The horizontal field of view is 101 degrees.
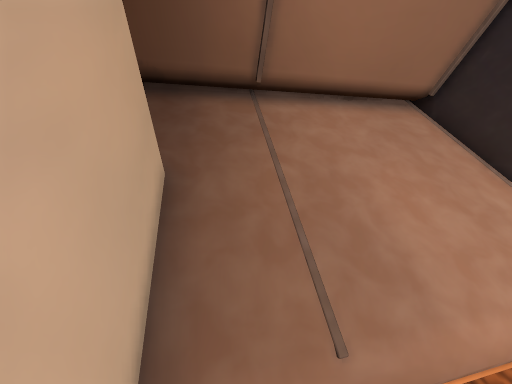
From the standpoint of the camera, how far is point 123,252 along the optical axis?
135mm

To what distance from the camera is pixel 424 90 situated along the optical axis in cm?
51.4

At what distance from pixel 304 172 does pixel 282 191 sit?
0.058 m

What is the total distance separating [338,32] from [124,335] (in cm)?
50.8

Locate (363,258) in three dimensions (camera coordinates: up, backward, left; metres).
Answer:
(-0.076, -0.244, -0.123)

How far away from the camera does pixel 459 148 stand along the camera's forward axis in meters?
0.447

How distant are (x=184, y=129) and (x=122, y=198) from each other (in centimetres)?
24.1

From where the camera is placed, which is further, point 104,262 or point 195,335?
point 195,335

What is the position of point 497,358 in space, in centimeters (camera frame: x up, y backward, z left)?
(-16.9, -21.6, -24.5)

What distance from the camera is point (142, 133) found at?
0.188 meters

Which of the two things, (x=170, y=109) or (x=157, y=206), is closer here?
(x=157, y=206)

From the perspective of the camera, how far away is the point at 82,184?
94 millimetres

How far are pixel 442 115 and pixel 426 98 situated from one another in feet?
0.215

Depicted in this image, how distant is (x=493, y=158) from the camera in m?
0.415

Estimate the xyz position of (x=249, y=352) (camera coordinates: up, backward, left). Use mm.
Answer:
(-130, -172, 5)

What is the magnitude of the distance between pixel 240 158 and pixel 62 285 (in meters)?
0.265

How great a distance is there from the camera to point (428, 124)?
0.501 m

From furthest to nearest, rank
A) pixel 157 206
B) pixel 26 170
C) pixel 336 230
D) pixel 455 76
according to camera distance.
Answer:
pixel 455 76 → pixel 336 230 → pixel 157 206 → pixel 26 170

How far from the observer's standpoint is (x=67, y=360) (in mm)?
79

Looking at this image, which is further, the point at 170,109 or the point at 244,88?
the point at 244,88

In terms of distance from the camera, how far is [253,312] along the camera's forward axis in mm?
191

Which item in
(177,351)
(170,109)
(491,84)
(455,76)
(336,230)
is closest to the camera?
(177,351)

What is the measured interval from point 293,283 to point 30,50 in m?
0.228
